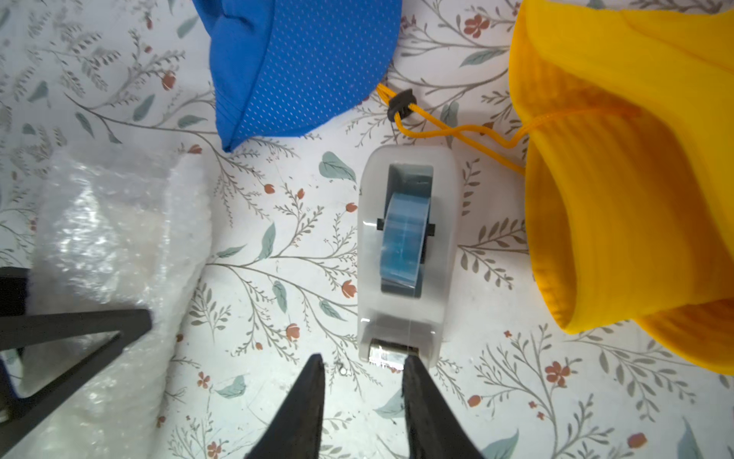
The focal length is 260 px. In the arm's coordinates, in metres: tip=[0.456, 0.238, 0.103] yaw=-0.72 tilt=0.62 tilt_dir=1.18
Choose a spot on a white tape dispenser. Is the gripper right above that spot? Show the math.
White tape dispenser: pixel (409, 211)
Going straight down, the gripper lands at: (384, 335)
Error right in the picture ≈ 0.016 m
Error up in the picture ≈ 0.059 m
Picture right, in the arm's axes = (cos(yaw), sin(yaw)) = (cos(-0.72), sin(-0.72)) = (0.752, -0.659)
Picture up, in the arm's axes = (-sin(yaw), cos(yaw)) = (0.659, 0.752)
Move = error right · picture right + error up · picture up = 0.016 · (0.752, -0.659) + 0.059 · (0.659, 0.752) = (0.051, 0.034) m
Goal = tip + move = (0.456, 0.238) + (0.051, 0.034) = (0.507, 0.272) m
Distance to move = √(0.051² + 0.034²) = 0.061 m
Lined up (within 0.02 m)? 0.061 ≥ 0.02, so no
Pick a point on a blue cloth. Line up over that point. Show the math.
Blue cloth: pixel (299, 58)
Going straight down, the gripper lands at: (384, 335)
Error right in the picture ≈ -0.059 m
Error up in the picture ≈ 0.164 m
Picture right, in the arm's axes = (cos(yaw), sin(yaw)) = (cos(-0.72), sin(-0.72)) = (0.752, -0.659)
Picture up, in the arm's axes = (-sin(yaw), cos(yaw)) = (0.659, 0.752)
Move = error right · picture right + error up · picture up = -0.059 · (0.752, -0.659) + 0.164 · (0.659, 0.752) = (0.064, 0.162) m
Goal = tip + move = (0.456, 0.238) + (0.064, 0.162) = (0.520, 0.400) m
Distance to move = √(0.064² + 0.162²) = 0.174 m
Lined up to begin with (within 0.02 m)? 0.174 ≥ 0.02, so no
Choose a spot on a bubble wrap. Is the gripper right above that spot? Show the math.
Bubble wrap: pixel (123, 238)
Going straight down, the gripper lands at: (384, 335)
Error right in the picture ≈ -0.146 m
Error up in the picture ≈ 0.047 m
Picture right, in the arm's axes = (cos(yaw), sin(yaw)) = (cos(-0.72), sin(-0.72)) = (0.752, -0.659)
Picture up, in the arm's axes = (-sin(yaw), cos(yaw)) = (0.659, 0.752)
Move = error right · picture right + error up · picture up = -0.146 · (0.752, -0.659) + 0.047 · (0.659, 0.752) = (-0.079, 0.132) m
Goal = tip + move = (0.456, 0.238) + (-0.079, 0.132) = (0.377, 0.370) m
Distance to move = √((-0.079)² + 0.132²) = 0.154 m
Lined up (within 0.02 m)? 0.154 ≥ 0.02, so no
